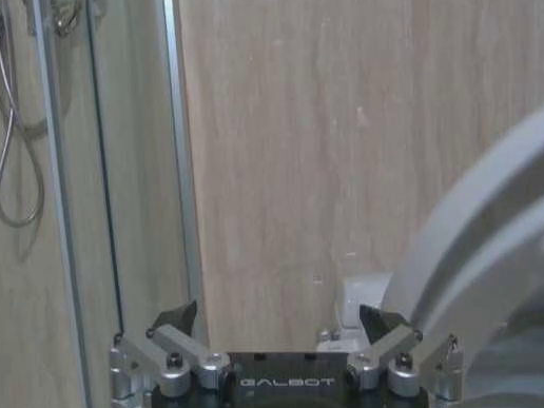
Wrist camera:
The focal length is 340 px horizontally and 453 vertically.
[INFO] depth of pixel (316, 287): 91.8cm
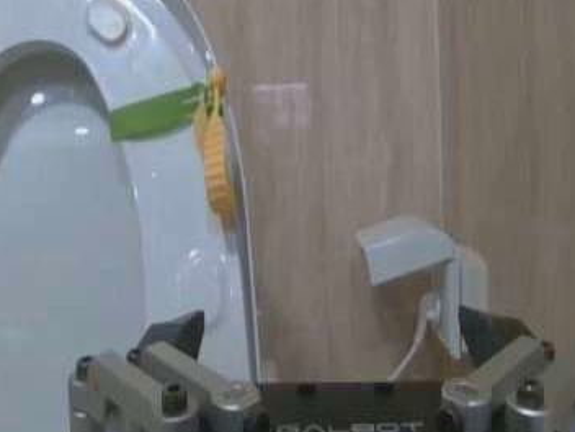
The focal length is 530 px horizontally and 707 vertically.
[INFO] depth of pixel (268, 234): 77.3cm
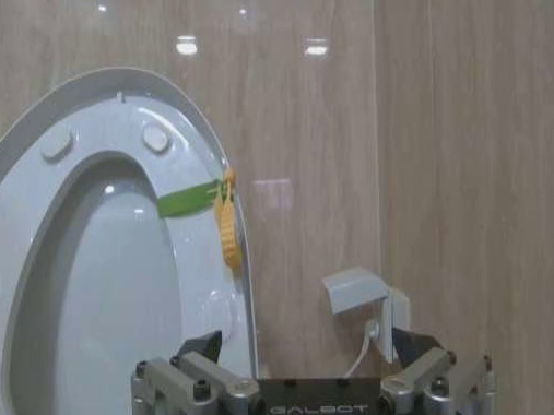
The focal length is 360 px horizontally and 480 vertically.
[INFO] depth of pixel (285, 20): 81.3cm
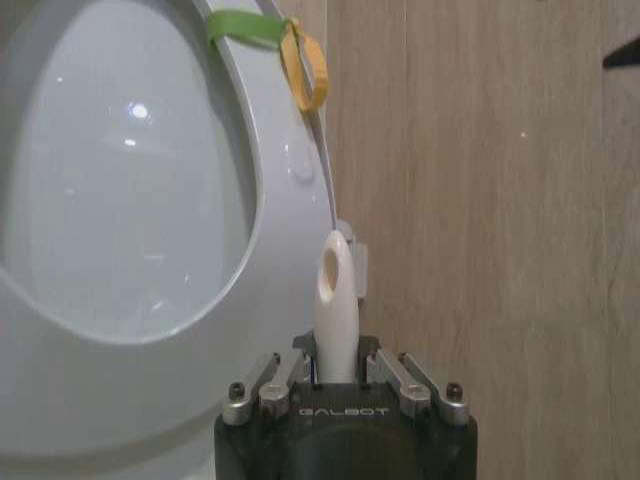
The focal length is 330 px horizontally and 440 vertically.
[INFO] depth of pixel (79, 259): 26.6cm
